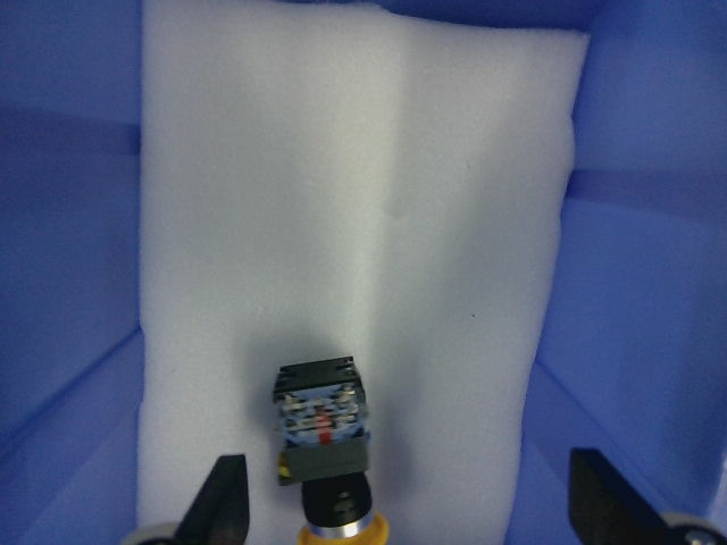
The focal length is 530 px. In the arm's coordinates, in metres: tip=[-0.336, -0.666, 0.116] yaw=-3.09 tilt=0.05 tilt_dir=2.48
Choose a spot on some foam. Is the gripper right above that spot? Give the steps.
Foam: at (357, 165)
Where the gripper would land: (383, 365)
Gap right in the image ≈ -0.011 m
Gap up in the image ≈ 0.094 m
Image right, in the arm's axes = (cos(yaw), sin(yaw)) = (cos(-3.09), sin(-3.09)) = (-0.999, -0.052)
Image up, in the arm's axes = (-sin(yaw), cos(yaw)) = (0.052, -0.999)
Move = gap right * image right + gap up * image up = -0.011 * (-0.999, -0.052) + 0.094 * (0.052, -0.999) = (0.016, -0.093) m
New position = tip + move = (-0.336, -0.666) + (0.016, -0.093) = (-0.320, -0.759) m
Distance to move = sqrt(0.016^2 + (-0.093)^2) = 0.094 m
Lined up (within 0.02 m)? 0.094 >= 0.02, so no
